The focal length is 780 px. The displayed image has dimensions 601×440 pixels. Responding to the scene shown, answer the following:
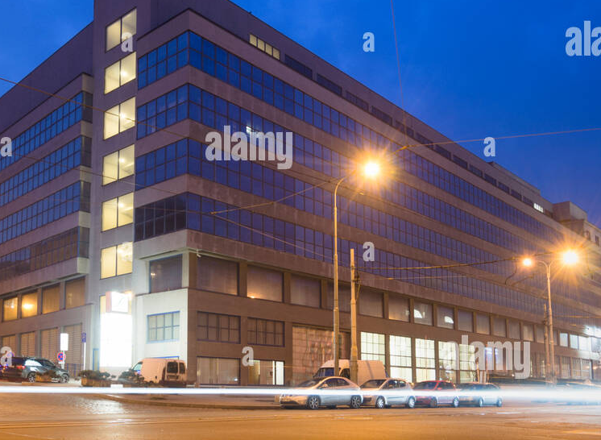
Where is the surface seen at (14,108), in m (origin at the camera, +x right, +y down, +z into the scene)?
(-28.20, -11.02, 74.56)

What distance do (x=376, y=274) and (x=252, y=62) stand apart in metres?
21.5

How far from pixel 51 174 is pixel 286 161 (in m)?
21.3

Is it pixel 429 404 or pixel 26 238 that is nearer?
pixel 429 404

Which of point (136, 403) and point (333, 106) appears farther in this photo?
point (333, 106)

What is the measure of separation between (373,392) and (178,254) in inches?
751

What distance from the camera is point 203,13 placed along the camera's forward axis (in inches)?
2235

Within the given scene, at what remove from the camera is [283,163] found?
57441 mm

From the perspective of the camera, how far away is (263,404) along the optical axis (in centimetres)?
3521

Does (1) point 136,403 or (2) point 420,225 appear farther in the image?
(2) point 420,225

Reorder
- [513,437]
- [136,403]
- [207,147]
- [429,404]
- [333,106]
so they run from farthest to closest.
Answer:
1. [333,106]
2. [207,147]
3. [429,404]
4. [136,403]
5. [513,437]

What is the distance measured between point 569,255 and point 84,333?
105 feet

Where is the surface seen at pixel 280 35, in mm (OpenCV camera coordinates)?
(-1644, -15324, 63915)

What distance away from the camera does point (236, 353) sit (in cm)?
5228

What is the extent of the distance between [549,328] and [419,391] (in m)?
18.0

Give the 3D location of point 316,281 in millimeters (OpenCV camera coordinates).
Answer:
(1191, 4786, 61082)

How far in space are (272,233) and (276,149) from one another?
6.30 meters

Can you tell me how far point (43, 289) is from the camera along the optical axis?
66.2 m

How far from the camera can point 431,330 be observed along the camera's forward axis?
2964 inches

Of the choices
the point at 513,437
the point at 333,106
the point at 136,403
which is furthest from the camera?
the point at 333,106

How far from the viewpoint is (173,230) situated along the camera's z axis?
49828 mm

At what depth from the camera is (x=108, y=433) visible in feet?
48.0

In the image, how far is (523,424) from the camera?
65.9ft
